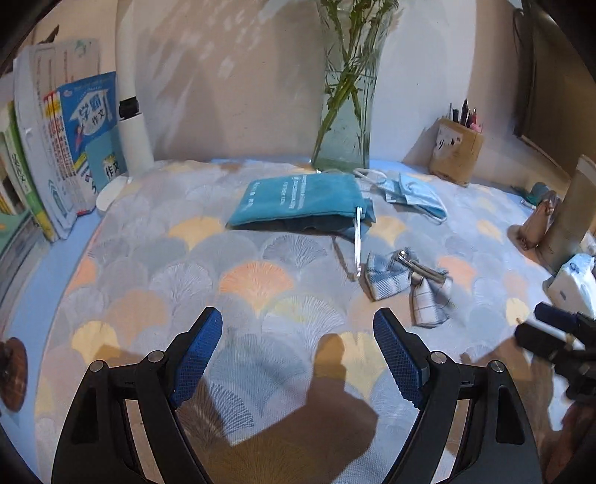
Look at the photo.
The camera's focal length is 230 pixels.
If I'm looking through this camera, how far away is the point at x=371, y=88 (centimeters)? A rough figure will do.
26 centimeters
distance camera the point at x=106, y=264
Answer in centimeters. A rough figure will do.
17 centimeters
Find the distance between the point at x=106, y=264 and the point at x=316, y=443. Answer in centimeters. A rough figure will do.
23 centimeters
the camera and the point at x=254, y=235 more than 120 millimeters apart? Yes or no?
Yes
